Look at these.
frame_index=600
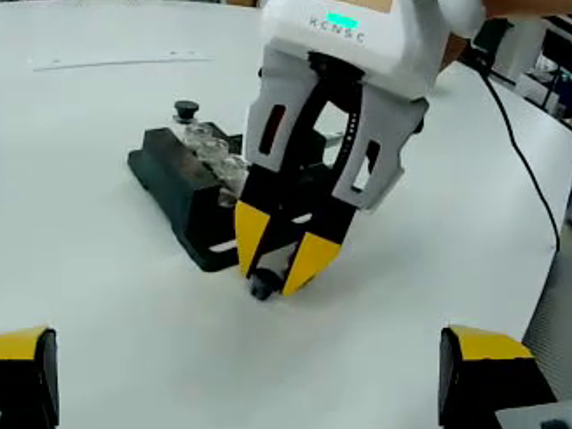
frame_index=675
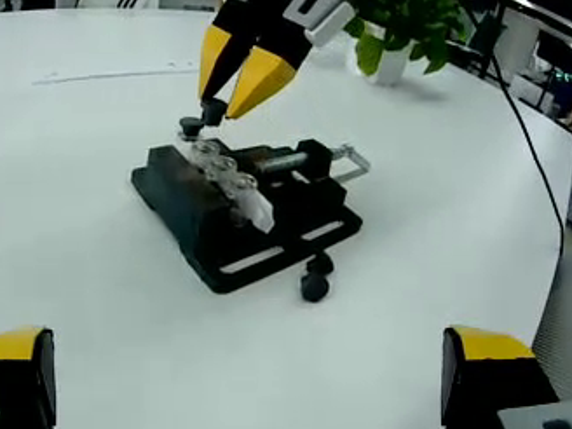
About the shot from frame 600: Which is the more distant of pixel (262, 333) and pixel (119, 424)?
pixel (262, 333)
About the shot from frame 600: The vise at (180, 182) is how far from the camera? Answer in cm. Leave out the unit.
23.4
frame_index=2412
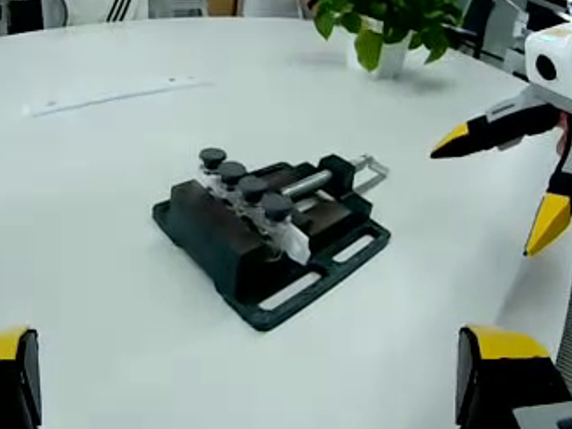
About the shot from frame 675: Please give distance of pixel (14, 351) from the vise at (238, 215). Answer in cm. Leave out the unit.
16.6
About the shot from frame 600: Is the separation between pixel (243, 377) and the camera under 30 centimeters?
yes
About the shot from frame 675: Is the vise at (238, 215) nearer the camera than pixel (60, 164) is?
yes
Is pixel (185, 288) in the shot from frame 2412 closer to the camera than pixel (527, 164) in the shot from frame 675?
yes
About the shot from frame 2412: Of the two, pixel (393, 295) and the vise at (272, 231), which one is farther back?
pixel (393, 295)
